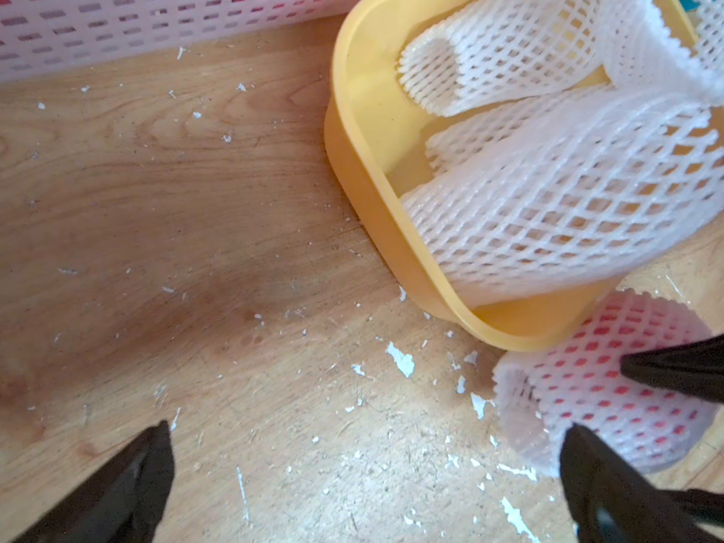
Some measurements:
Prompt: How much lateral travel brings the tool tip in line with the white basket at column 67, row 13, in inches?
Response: left: 3.8 in

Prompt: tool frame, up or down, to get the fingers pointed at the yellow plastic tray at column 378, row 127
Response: up

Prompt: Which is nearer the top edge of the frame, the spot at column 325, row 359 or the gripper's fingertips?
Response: the spot at column 325, row 359

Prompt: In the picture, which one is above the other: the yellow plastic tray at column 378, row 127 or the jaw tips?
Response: the yellow plastic tray at column 378, row 127

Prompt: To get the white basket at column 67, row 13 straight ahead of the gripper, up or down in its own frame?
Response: up

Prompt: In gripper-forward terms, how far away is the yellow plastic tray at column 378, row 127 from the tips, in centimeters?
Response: 16.2 cm

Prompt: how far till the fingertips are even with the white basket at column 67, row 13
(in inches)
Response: 3.2 in

